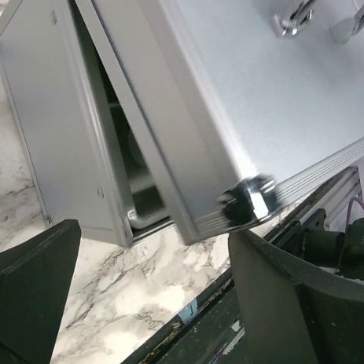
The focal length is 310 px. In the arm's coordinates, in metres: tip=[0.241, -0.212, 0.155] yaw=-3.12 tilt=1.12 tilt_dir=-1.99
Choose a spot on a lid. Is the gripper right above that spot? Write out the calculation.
Lid: pixel (287, 102)
Going straight down, the gripper lands at: (151, 231)
Offset right in the picture ≈ 0.038 m
Offset up in the picture ≈ 0.059 m
Picture right, in the arm's axes = (cos(yaw), sin(yaw)) = (cos(-3.12), sin(-3.12)) = (-1.000, -0.022)
Picture up, in the arm's axes = (-sin(yaw), cos(yaw)) = (0.022, -1.000)
Move = offset right × picture right + offset up × picture up = 0.038 × (-1.000, -0.022) + 0.059 × (0.022, -1.000) = (-0.037, -0.060) m
Target = tip + move = (0.241, -0.212) + (-0.037, -0.060) = (0.204, -0.272) m
Length of the move = √((-0.037)² + (-0.060)²) = 0.070 m
Lined up (within 0.02 m)? 0.070 ≥ 0.02, so no
